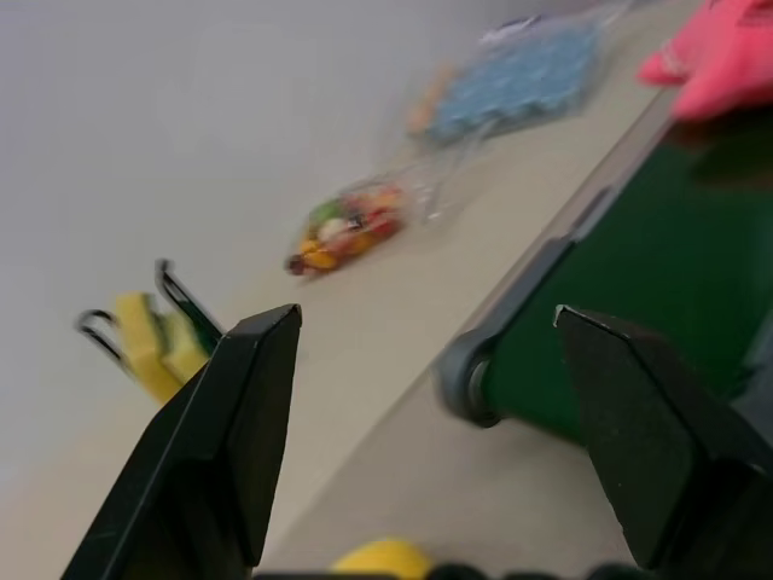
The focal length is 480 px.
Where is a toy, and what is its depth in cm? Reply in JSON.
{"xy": [353, 222], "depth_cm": 49.6}
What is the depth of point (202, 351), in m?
0.375
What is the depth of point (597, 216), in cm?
21.1
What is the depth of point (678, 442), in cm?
6.3
